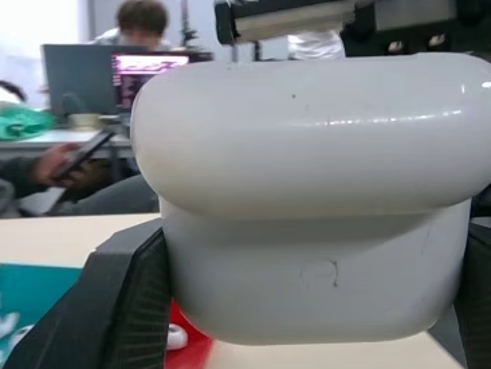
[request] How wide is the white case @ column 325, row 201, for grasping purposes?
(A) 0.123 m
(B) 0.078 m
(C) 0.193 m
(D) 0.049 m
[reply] D
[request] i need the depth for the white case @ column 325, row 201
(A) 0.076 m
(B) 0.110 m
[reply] A
